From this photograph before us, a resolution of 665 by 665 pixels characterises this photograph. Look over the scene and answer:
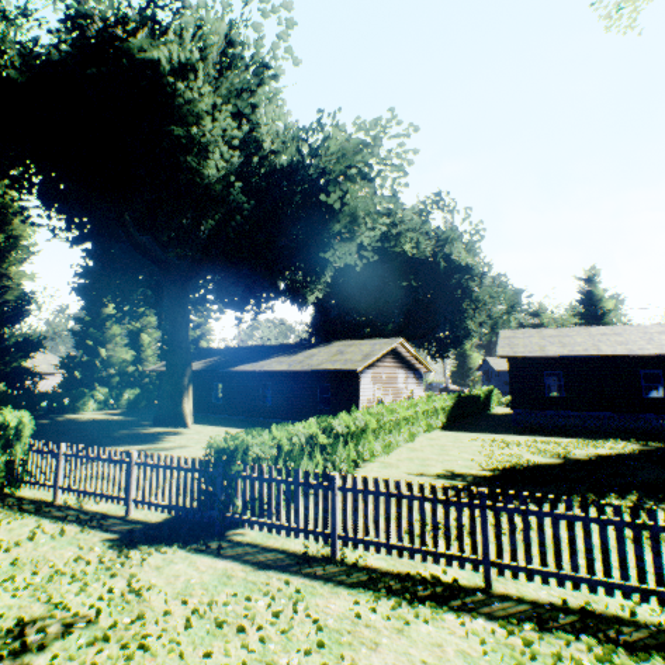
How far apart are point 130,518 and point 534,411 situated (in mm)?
26493

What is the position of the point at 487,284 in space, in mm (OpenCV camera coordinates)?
(14836, -4827, 44671)

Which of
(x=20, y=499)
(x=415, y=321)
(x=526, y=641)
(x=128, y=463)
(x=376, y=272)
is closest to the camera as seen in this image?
(x=526, y=641)

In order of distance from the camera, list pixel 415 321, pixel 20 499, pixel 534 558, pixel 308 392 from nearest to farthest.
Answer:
pixel 534 558, pixel 20 499, pixel 308 392, pixel 415 321

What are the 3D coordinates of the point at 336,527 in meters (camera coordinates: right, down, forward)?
(0.04, 3.41, 8.29)

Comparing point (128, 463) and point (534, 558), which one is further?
point (128, 463)

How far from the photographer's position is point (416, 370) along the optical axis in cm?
3588

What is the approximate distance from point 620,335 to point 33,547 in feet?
110

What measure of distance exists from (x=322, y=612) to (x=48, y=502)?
8344mm

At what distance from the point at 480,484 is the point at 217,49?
827 inches

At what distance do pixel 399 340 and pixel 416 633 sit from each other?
88.2 feet

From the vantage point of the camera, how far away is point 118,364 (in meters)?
43.3

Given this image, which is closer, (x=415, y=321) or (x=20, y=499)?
(x=20, y=499)

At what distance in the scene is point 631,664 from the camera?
5.49 metres

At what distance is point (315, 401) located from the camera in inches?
1179

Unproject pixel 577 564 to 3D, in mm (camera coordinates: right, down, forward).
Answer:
(3425, 3242, 6948)

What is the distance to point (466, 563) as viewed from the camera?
26.9 ft

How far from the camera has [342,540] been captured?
8.30 metres

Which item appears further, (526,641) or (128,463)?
(128,463)

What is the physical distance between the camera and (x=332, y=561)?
7.95 meters

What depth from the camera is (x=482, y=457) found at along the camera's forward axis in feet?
61.6

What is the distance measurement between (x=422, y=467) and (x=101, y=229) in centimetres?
2251

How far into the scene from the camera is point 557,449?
21325 mm
